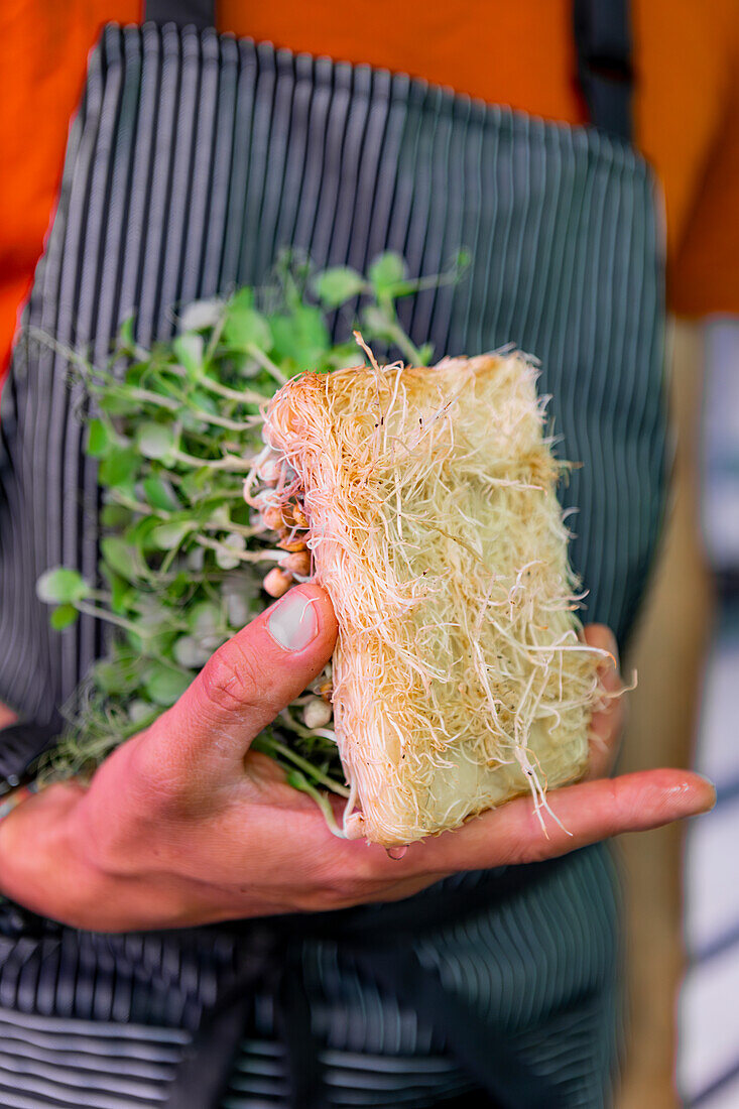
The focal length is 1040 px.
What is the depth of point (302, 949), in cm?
37.1
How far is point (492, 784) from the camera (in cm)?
28.0
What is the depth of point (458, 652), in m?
0.269
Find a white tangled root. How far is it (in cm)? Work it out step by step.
Pixel: (435, 586)
Edges: (388, 366), (482, 809)
Size in pixels = sqrt((482 - 388)^2 + (809 - 366)^2) = 453 px
True size: about 11.5 cm
Distance from the camera = focal length * true size / size in pixels = 1040 * 11.5 / 453 = 26.4 cm
